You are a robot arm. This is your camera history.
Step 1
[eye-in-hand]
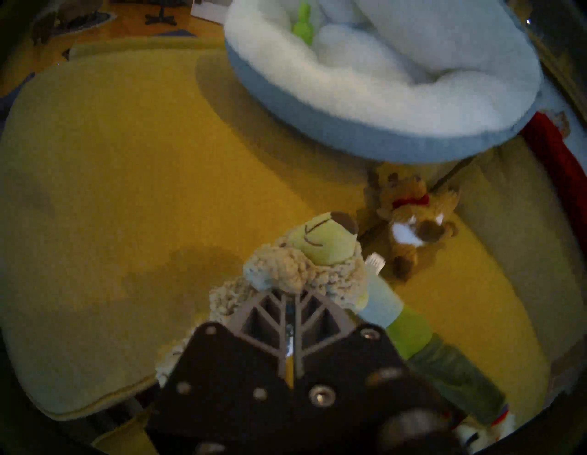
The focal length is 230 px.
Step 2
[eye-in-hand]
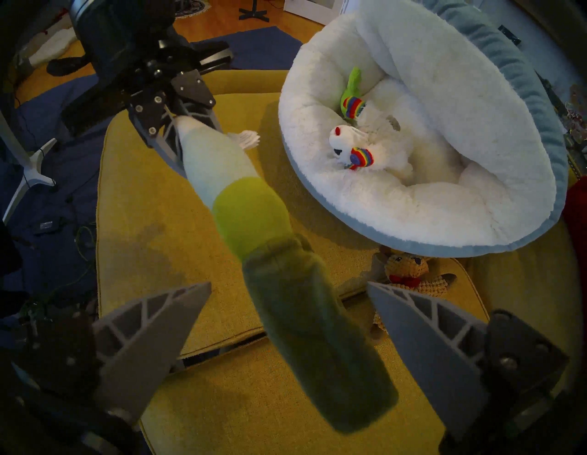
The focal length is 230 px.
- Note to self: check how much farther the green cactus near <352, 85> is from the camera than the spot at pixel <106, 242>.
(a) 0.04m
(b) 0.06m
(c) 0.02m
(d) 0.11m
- b
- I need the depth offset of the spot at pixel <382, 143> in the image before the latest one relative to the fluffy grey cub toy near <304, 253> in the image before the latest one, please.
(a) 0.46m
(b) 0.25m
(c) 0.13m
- c
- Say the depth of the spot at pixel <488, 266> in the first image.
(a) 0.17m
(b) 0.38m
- b
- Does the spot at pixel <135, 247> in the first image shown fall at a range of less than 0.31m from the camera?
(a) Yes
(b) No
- a
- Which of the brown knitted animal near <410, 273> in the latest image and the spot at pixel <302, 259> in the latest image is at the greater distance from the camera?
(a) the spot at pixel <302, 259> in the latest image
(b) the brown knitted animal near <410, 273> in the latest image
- b
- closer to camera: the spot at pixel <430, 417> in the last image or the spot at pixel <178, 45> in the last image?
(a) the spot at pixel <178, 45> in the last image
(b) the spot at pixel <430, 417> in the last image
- a
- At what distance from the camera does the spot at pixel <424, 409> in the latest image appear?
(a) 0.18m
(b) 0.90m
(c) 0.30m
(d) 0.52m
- c
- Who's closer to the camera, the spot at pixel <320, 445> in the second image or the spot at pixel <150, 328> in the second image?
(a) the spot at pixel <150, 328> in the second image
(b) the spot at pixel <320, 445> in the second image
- a
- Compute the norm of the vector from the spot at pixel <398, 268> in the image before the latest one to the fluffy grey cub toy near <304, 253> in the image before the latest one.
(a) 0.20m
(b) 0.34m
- a
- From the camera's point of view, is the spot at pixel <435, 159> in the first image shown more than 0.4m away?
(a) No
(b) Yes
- a
